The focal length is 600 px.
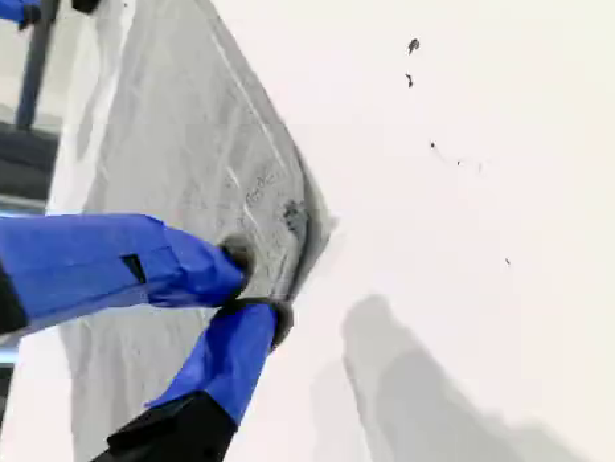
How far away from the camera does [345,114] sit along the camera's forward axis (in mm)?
167

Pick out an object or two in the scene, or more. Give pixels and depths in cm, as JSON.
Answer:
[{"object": "towel", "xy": [165, 159], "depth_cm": 29.5}]

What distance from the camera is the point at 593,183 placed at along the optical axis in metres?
0.102

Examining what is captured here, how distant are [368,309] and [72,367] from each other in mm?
325

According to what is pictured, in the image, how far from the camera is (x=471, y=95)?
0.422 ft

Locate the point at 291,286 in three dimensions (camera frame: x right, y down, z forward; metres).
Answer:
(-0.005, 0.017, 0.179)

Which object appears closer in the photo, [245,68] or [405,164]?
[405,164]

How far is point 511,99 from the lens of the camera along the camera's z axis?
0.119 meters

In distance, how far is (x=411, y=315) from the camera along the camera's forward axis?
0.134m

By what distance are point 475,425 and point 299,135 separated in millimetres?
105

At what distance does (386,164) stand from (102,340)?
0.842 feet

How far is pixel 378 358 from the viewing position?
14.1 cm

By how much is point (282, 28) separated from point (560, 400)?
153 millimetres

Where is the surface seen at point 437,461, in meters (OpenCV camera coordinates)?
(0.027, 0.047, 0.122)

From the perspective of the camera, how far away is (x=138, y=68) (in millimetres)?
362

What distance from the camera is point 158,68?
325 millimetres

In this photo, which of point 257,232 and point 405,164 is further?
point 257,232

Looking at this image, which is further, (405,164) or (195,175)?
(195,175)
